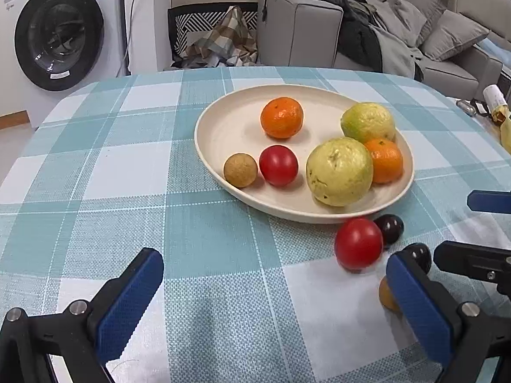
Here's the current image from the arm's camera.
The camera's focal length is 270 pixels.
Operator: Which sits further from the lens, the cream plate near [229, 123] or the checked cloth near [151, 205]?
Robot: the cream plate
Operator: How wide should I open the fingers to get around the red tomato near [278, 165], in metres?
Robot: roughly 0.028 metres
Operator: Compute the norm of the vector from the cream plate near [229, 123] to the small brown fruit near [240, 171]. Use metres.
Robot: roughly 0.090 metres
Operator: Give the 3D distance separating the checked cloth near [151, 205] and the red tomato near [278, 165]. Use metres.
Robot: roughly 0.101 metres
